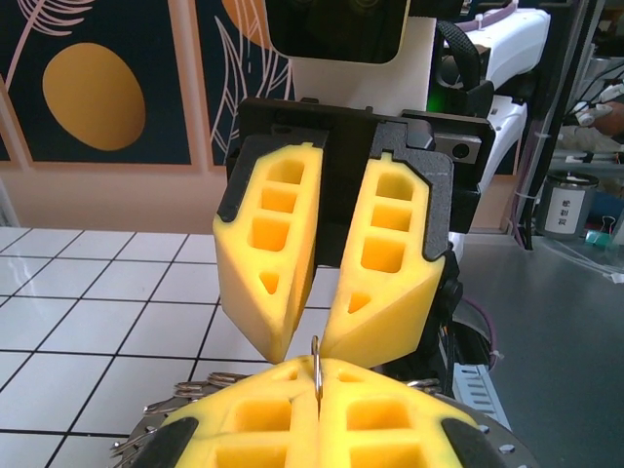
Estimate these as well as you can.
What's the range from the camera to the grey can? 66.2 cm
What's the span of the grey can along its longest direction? 11.9 cm
